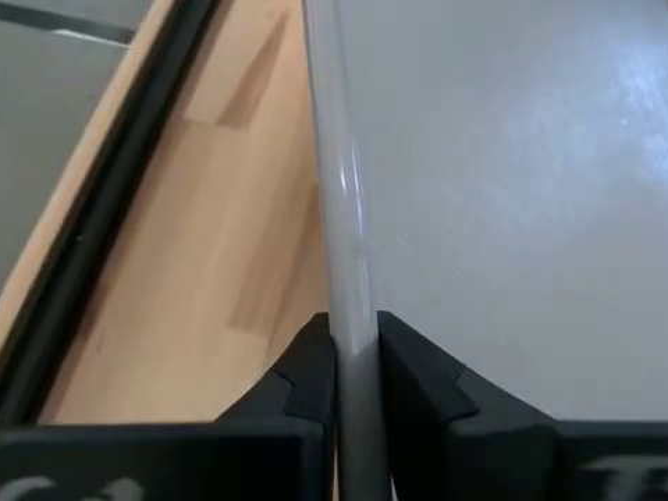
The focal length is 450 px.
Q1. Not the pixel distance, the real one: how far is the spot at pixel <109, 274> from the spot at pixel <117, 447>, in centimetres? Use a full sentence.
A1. Measured point to point, the spot at pixel <109, 274> and the spot at pixel <117, 447> are 21.1 cm apart.

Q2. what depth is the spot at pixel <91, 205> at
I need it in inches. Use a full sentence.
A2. Relative to the camera, the spot at pixel <91, 205> sits at a depth of 8.6 in.

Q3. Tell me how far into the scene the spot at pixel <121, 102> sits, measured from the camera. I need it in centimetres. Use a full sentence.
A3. Measured from the camera, the spot at pixel <121, 102> is 24.0 cm away.

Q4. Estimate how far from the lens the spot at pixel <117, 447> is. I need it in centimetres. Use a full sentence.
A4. In camera coordinates, the spot at pixel <117, 447> has a depth of 3.4 cm.

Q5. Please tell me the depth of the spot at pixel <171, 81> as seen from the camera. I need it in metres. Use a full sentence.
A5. Looking through the camera, the spot at pixel <171, 81> is about 0.261 m away.

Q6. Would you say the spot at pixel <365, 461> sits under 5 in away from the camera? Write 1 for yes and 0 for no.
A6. 1

